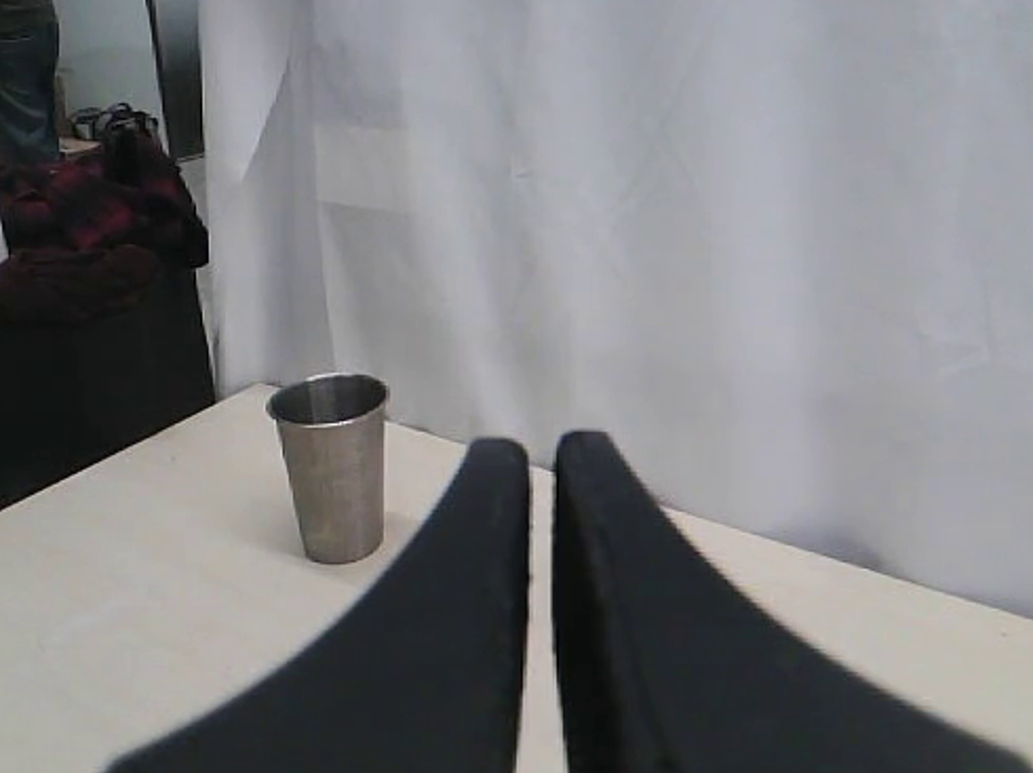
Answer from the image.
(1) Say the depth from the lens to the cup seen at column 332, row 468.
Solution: 77.7 cm
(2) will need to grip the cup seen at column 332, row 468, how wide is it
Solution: 7.1 cm
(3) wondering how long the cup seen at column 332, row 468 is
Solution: 14.8 cm
